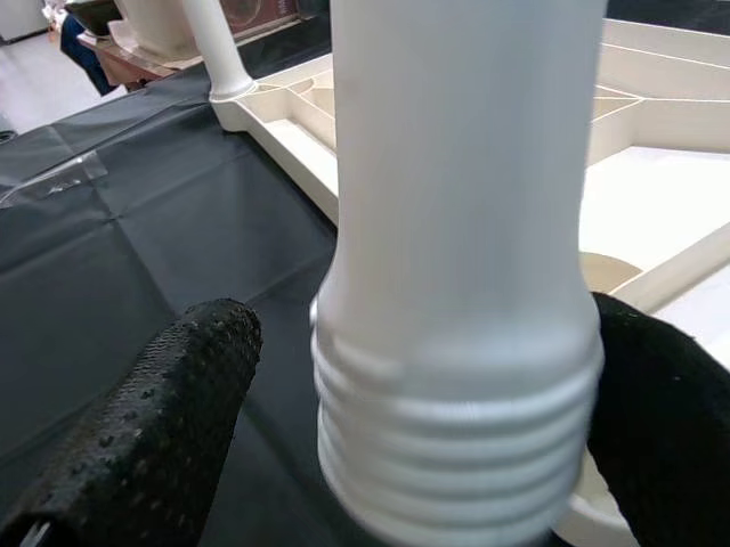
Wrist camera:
Okay, how far behind the spot at x=549, y=133 does the spot at x=113, y=284 sit in centimetres? Return JSON.
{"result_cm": 27.5}
Find the distance between the spot at x=632, y=478 and the spot at x=549, y=133. I need it in centimetres. Return JSON.
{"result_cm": 5.2}
The spot at x=484, y=332 — depth in centimetres? Return JSON.
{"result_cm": 6.3}
Distance of the spot at x=423, y=352 relative to the spot at x=484, y=332 in centimetres? Return JSON.
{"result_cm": 0.9}
What's the camera depth reading for the spot at x=351, y=241 in centimetres? Return JSON.
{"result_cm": 6.8}
So how far is the spot at x=113, y=284 from the spot at x=351, y=241 in centimetres? Return JSON.
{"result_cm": 32.3}
which one is more distant the spot at x=423, y=352 or the spot at x=70, y=170
Return JSON.
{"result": "spot at x=70, y=170"}
